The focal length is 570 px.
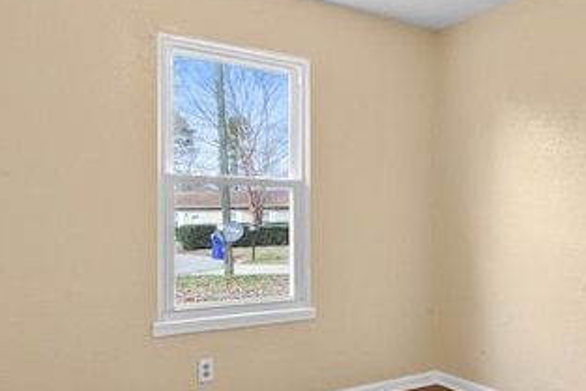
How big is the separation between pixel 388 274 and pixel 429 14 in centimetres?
177

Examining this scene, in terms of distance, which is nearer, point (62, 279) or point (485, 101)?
point (62, 279)

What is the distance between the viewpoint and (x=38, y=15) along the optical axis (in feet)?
9.21

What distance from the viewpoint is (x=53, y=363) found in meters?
2.80

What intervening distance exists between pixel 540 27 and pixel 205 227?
2.27 metres

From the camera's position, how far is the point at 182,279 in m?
3.17

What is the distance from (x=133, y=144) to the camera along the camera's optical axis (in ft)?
9.88

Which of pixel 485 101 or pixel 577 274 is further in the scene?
pixel 485 101

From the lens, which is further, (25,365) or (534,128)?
(534,128)

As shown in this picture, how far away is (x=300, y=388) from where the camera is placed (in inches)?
135

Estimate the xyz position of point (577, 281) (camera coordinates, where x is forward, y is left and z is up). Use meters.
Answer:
(2.97, -1.57, -0.47)

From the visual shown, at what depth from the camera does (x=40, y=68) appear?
9.20ft

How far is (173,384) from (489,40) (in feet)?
9.21

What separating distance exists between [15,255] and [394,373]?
2.39m

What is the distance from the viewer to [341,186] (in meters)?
3.64

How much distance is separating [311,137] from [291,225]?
561 mm

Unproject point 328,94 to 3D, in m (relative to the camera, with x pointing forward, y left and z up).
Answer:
(3.60, -0.24, 0.64)

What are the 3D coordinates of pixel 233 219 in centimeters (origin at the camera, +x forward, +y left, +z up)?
(334, 33, -14)

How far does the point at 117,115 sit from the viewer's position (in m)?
2.97

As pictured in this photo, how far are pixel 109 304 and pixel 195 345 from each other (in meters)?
0.51

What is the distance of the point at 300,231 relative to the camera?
352 cm
